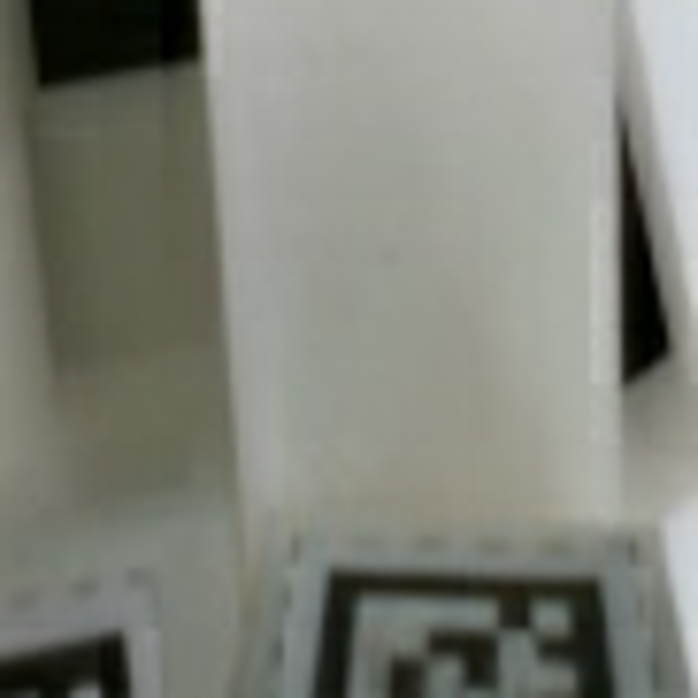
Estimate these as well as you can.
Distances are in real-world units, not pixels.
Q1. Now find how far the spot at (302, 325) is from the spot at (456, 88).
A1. 1.6 cm.

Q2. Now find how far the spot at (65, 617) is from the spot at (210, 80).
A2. 2.9 cm.

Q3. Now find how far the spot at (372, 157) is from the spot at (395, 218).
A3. 0.3 cm.

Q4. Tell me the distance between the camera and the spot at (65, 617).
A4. 10.2 cm.

